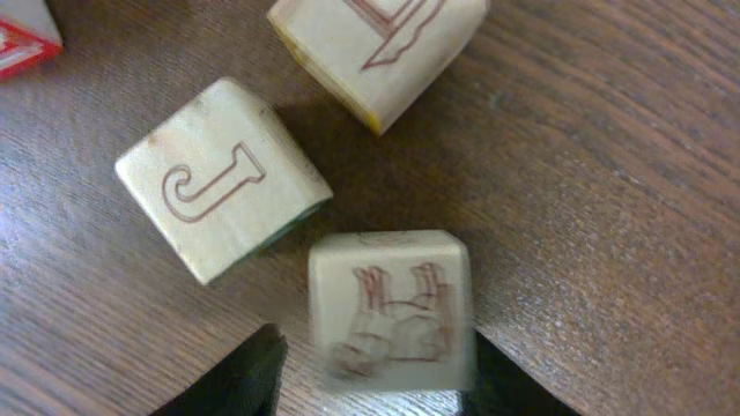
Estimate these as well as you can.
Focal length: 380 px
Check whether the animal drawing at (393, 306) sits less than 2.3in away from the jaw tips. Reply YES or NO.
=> YES
